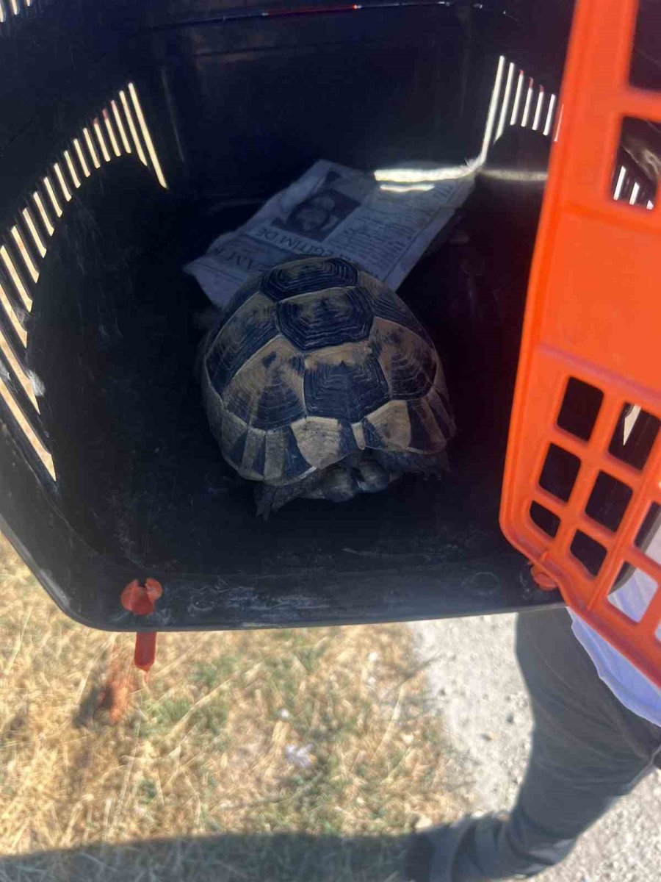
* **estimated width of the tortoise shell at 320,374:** 137 mm.
